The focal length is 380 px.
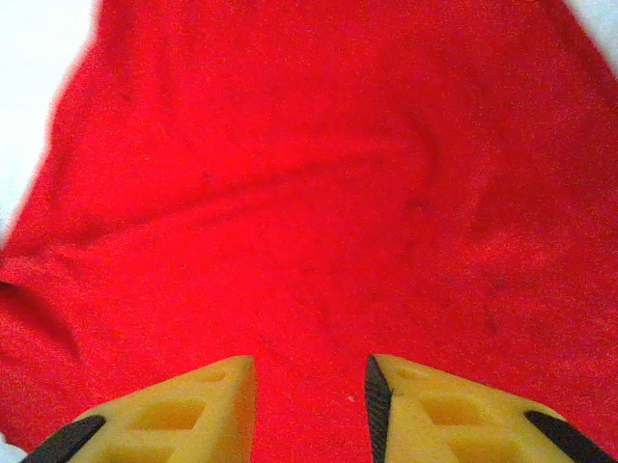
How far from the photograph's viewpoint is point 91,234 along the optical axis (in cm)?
24.5

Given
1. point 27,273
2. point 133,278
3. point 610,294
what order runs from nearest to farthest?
point 610,294 < point 133,278 < point 27,273

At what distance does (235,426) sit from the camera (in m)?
0.071

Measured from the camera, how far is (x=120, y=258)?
24.1 centimetres

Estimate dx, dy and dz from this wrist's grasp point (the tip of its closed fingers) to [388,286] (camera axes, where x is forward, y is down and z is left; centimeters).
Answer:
(6.9, -1.2, -3.4)

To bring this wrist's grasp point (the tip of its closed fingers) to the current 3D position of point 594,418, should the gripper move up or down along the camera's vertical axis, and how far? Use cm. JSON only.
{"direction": "down", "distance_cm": 3.4}

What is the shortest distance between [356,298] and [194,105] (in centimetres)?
11.7

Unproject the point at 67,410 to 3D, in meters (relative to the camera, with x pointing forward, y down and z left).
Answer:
(0.352, 0.167, 0.223)

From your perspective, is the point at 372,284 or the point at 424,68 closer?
the point at 424,68

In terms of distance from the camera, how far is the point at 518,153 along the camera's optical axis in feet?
0.410

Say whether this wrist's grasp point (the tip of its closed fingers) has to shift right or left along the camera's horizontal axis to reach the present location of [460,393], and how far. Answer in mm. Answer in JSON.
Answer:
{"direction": "right", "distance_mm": 27}

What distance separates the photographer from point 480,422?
6.5 cm

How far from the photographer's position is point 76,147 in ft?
0.743

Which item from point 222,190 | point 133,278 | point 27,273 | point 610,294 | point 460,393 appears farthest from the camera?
point 27,273

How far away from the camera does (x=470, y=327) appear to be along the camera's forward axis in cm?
15.1

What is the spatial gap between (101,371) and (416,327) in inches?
10.10

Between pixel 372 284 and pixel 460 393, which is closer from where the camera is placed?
pixel 460 393

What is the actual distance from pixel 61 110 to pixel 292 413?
22.3 centimetres

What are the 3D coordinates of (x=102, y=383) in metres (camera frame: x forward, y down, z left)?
(0.301, 0.121, 0.161)

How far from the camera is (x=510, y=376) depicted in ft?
0.492

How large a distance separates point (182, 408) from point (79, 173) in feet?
0.693

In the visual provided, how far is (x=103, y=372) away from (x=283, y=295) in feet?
0.648

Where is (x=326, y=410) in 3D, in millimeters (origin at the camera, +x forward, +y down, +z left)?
(201, 94, -12)

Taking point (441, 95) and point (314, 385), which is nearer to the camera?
point (441, 95)

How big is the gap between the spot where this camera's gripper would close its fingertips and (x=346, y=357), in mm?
96

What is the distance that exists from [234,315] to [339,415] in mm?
77

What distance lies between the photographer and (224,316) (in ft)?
0.698
